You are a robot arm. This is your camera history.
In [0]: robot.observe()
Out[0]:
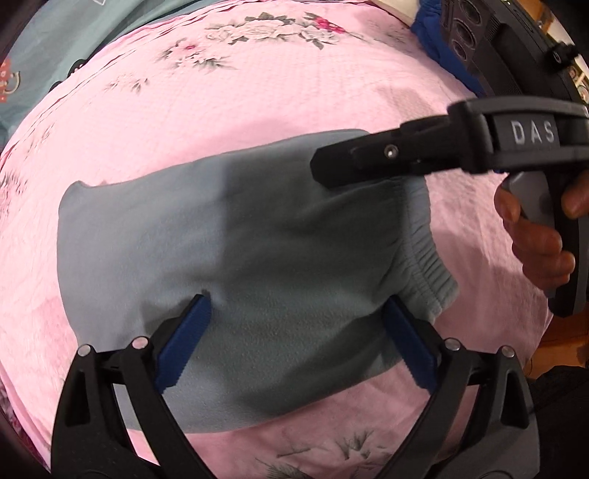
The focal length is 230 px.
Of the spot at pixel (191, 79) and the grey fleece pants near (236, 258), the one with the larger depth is the spot at pixel (191, 79).
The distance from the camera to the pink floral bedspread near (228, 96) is 19.0 cm.
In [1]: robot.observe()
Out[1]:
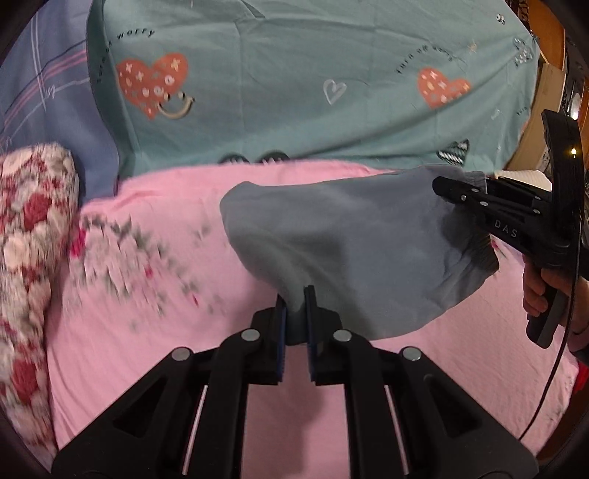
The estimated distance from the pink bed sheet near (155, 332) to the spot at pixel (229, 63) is 41.4 cm.
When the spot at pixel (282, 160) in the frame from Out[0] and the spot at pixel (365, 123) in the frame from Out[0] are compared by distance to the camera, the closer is the spot at pixel (282, 160) in the frame from Out[0].
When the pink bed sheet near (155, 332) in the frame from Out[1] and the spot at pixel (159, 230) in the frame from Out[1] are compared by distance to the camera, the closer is the pink bed sheet near (155, 332) in the frame from Out[1].
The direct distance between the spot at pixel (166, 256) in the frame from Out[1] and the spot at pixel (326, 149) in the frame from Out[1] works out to 35.1 cm.
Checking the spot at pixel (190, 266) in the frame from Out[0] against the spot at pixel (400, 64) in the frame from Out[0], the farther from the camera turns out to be the spot at pixel (400, 64) in the frame from Out[0].
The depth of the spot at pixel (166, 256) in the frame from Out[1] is 29.5 cm.
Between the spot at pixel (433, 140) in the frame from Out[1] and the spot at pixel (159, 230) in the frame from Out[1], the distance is 61.5 cm.
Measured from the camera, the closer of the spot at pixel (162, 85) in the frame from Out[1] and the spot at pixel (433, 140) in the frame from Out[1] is the spot at pixel (162, 85) in the frame from Out[1].
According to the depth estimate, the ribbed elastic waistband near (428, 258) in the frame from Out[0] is 10.0 cm from the camera.
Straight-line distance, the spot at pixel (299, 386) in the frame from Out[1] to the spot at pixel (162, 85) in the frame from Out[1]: 49.3 cm.
